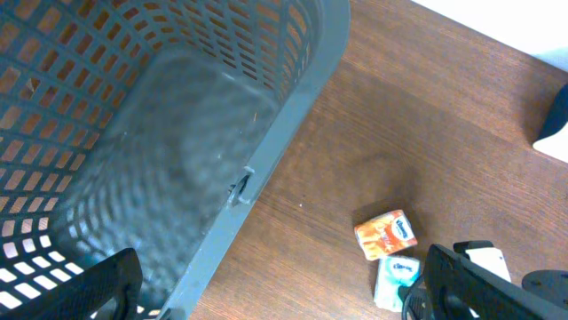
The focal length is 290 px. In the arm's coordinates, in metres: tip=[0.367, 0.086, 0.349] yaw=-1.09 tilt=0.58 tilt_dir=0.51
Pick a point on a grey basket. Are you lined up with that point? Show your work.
Grey basket: pixel (161, 90)
Spot straight below the gripper: (287, 211)
Error right in the picture ≈ -0.200 m
Error up in the picture ≈ 0.187 m
Picture right, in the arm's axes = (cos(yaw), sin(yaw)) = (cos(-1.09), sin(-1.09)) = (0.462, -0.887)
Picture up, in the arm's axes = (-sin(yaw), cos(yaw)) = (0.887, 0.462)
Move = error right · picture right + error up · picture up = -0.200 · (0.462, -0.887) + 0.187 · (0.887, 0.462) = (0.073, 0.264) m
Target = tip + move = (0.367, 0.086) + (0.073, 0.264) = (0.440, 0.350) m
Distance to move = √(0.073² + 0.264²) = 0.274 m
Lined up (within 0.02 m)? 0.274 ≥ 0.02, so no
